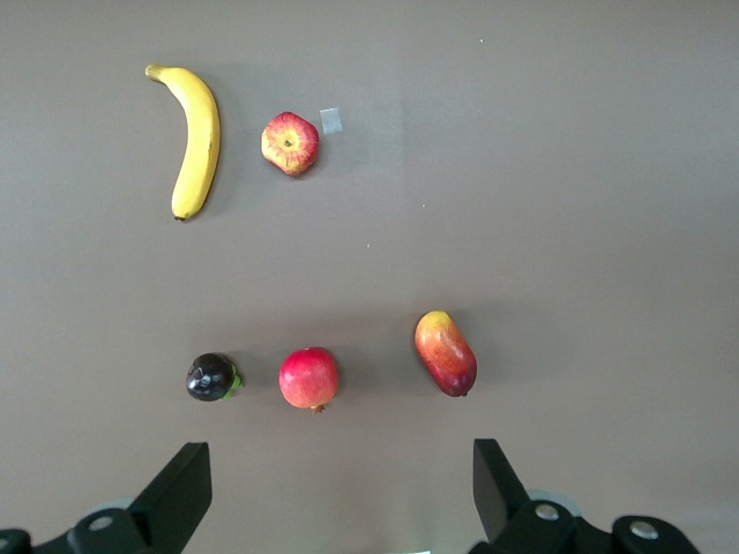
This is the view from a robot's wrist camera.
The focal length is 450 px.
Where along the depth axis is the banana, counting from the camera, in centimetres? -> 53.6 centimeters
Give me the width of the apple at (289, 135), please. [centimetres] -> 6.6 centimeters
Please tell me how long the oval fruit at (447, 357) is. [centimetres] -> 11.3 centimeters
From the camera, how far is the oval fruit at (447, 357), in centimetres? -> 57.3 centimeters
